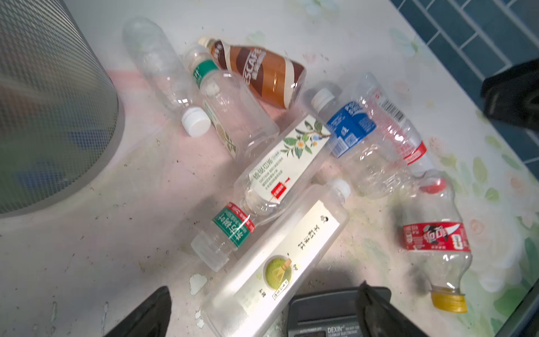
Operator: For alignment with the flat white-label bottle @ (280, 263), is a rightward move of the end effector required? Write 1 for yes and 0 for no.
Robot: 1
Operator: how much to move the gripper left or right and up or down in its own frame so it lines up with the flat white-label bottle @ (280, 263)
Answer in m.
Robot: 0.019 to the right, 0.056 down
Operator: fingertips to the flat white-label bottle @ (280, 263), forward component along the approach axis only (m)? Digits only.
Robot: 0.068
